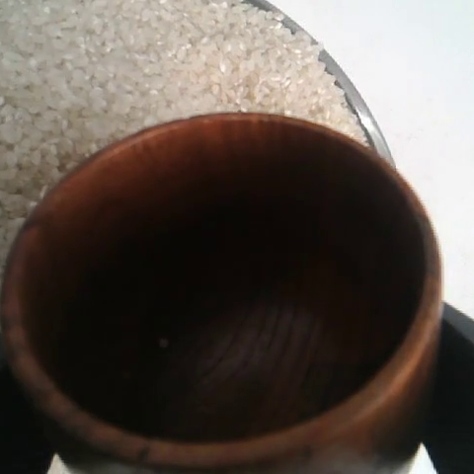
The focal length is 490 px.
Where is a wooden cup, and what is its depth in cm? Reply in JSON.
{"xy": [224, 297], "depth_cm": 13.2}
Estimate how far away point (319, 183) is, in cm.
10.8
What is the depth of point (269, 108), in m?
0.185
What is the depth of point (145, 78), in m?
0.174
